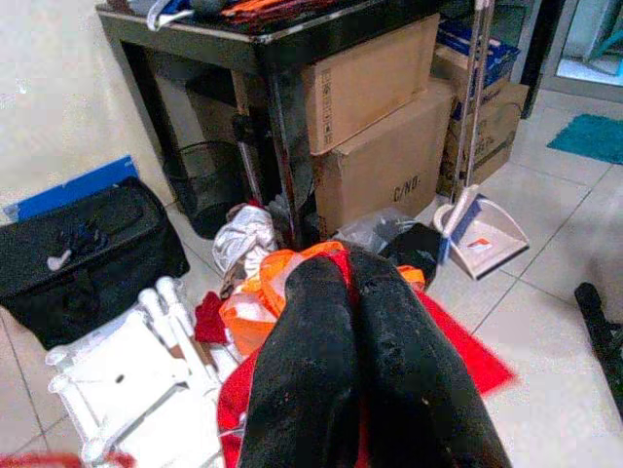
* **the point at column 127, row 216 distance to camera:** 1.093m
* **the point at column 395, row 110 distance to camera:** 1.010m
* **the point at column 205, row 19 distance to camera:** 0.751m
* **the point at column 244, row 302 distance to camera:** 0.757m
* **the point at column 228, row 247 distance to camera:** 1.066m
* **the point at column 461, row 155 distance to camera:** 1.084m
